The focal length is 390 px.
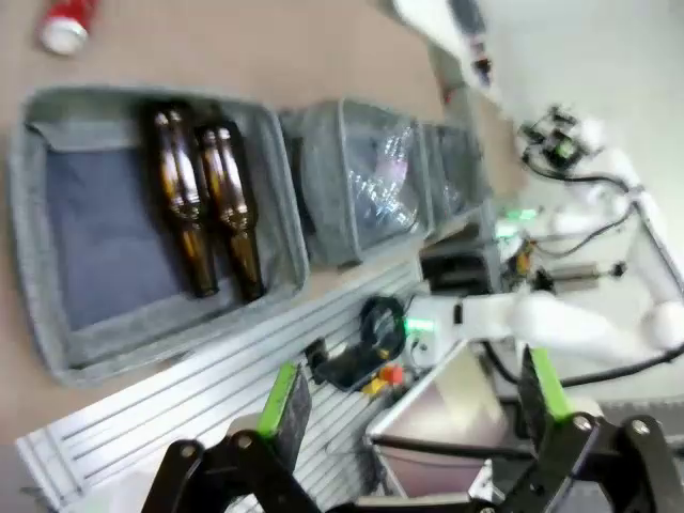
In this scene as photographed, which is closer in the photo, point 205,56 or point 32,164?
point 32,164

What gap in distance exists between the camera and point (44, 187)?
0.26 m

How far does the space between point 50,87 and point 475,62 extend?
84.31 inches

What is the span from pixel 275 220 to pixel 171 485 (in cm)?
37.1

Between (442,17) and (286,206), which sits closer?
(286,206)

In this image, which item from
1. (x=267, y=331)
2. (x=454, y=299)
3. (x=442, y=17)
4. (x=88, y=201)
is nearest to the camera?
(x=88, y=201)

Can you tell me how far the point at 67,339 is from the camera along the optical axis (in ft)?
0.87

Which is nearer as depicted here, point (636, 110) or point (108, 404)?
point (108, 404)

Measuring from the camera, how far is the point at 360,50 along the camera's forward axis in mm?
719

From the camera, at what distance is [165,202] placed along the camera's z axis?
0.33 meters

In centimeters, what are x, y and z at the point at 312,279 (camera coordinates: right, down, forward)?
(-4.1, 2.4, 54.2)

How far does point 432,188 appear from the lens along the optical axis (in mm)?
752

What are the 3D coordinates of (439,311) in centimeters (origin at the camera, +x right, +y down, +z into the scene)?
(24.8, 12.5, 95.8)

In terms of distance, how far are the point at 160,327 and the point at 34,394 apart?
0.14 meters

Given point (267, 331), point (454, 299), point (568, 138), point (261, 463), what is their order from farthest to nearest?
point (454, 299)
point (568, 138)
point (267, 331)
point (261, 463)

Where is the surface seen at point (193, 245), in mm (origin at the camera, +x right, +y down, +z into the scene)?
(-143, -16, 355)

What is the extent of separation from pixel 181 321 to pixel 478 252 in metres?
1.79

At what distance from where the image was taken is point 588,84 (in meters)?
2.52

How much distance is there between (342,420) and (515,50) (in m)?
3.37

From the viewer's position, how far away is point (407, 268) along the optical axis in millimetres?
1065

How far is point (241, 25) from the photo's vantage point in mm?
464

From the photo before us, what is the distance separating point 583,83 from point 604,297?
179.5cm

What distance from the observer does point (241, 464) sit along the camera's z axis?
0.09 m
